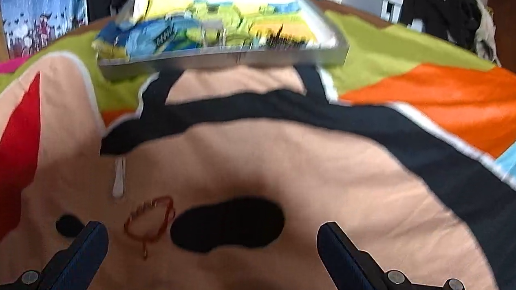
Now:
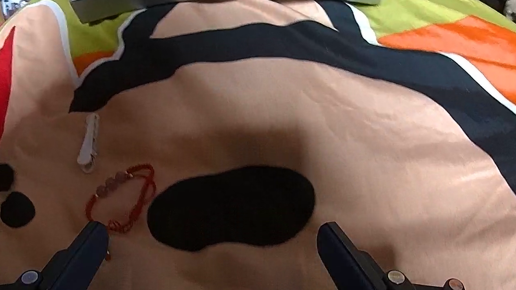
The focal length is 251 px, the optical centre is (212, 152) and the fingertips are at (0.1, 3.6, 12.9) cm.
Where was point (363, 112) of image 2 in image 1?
[320, 156]
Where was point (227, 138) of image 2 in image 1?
[224, 177]
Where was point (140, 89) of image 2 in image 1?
[158, 141]
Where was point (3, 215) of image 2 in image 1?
[59, 230]
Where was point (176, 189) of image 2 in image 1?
[189, 213]
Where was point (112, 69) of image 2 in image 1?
[135, 126]
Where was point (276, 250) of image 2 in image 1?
[260, 249]
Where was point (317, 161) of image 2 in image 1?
[286, 192]
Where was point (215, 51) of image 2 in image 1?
[213, 114]
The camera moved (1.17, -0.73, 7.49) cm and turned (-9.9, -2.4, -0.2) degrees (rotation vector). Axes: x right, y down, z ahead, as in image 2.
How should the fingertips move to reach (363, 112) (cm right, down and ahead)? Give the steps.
Match in image 1: (320, 156)
Lens distortion: too large to triangulate
Estimated depth ≈ 14.4 cm
Right of the camera ≈ 10.0 cm
Down from the camera ≈ -2.7 cm
From the fingertips = (right, down, depth) - fingertips = (10.0, -2.7, 14.4) - (0.1, 3.6, 12.9) = (9.9, -6.3, 1.5) cm
Would the fingertips close on that exact spot? no
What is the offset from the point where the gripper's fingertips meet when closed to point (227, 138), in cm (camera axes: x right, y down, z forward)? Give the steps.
Match in image 1: (224, 177)
Lens distortion: small
With the camera's turn undone = (224, 177) rotated by (9.9, 2.4, 0.2) degrees = (235, 134)
Disparity in x = 235 - 227 = 8 px, too small to triangulate
Estimated depth ≈ 16.7 cm
Right of the camera = (x - centre x) · depth / focal length = (227 - 212) · 16.7 / 251 = 1.0 cm
Down from the camera = (y - centre y) · depth / focal length = (138 - 152) · 16.7 / 251 = -0.9 cm
From the fingertips = (right, down, depth) - fingertips = (1.0, -0.9, 16.7) - (0.1, 3.6, 12.9) = (0.9, -4.5, 3.8) cm
Would the fingertips close on that exact spot? no
